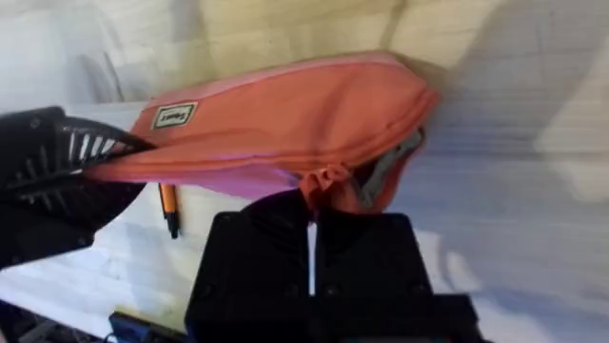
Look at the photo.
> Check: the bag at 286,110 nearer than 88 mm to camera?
No.
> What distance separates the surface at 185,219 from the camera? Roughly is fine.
355 mm.
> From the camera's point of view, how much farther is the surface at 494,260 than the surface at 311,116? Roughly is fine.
45 mm.
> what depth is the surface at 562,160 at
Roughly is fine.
200 mm.
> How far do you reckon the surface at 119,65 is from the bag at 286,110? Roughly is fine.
204 mm.
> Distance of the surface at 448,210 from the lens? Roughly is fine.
238 mm.
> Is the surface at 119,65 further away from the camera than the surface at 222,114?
Yes.
